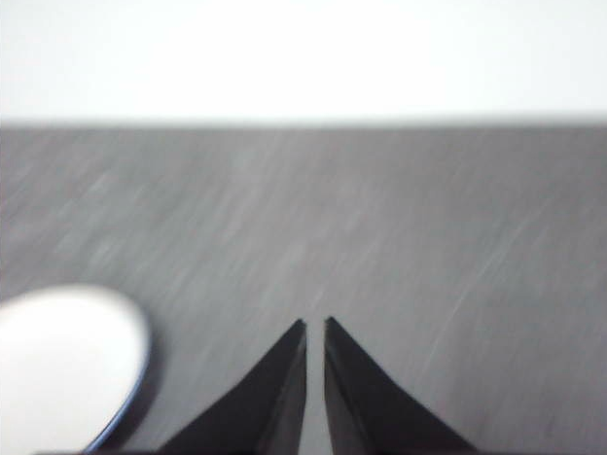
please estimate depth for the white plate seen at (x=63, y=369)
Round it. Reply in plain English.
From where the picture was taken, the white plate seen at (x=63, y=369) is about 17 in away.
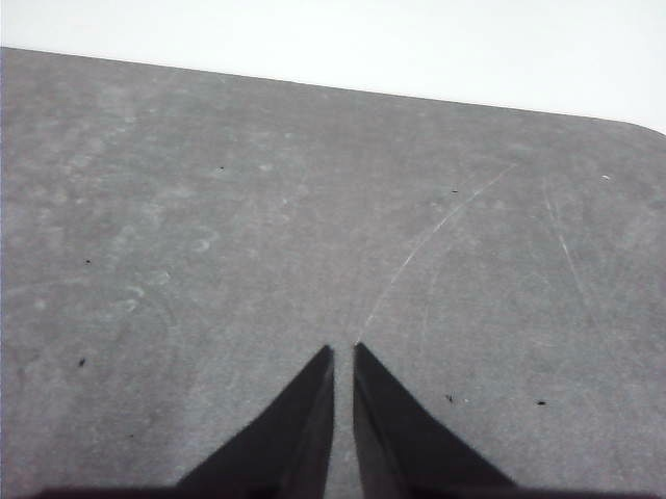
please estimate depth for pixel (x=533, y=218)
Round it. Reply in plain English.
From where the picture was taken, pixel (x=533, y=218) is about 17 in away.
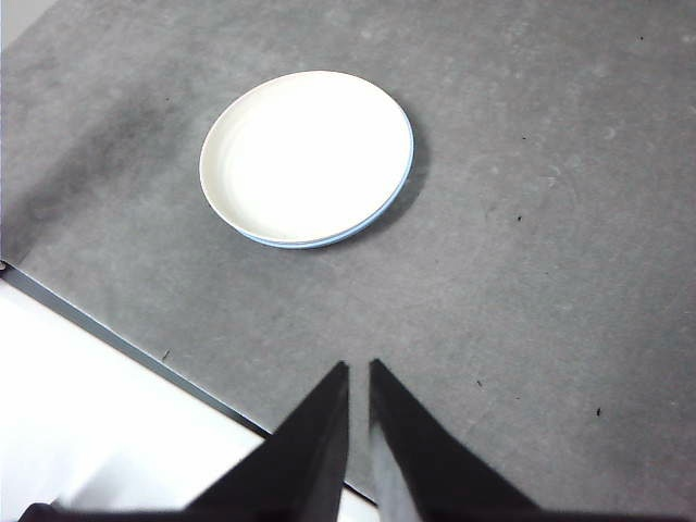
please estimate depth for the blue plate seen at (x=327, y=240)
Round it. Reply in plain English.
From where the picture was taken, the blue plate seen at (x=327, y=240) is about 17 in away.
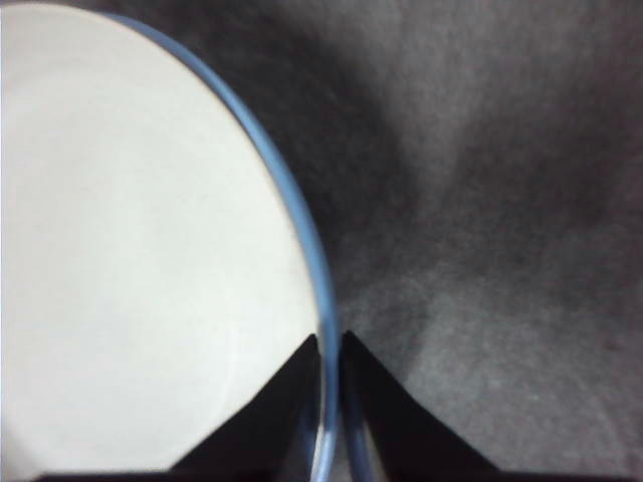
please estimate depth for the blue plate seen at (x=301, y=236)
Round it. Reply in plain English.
From where the picture was taken, the blue plate seen at (x=301, y=236) is about 5 in away.
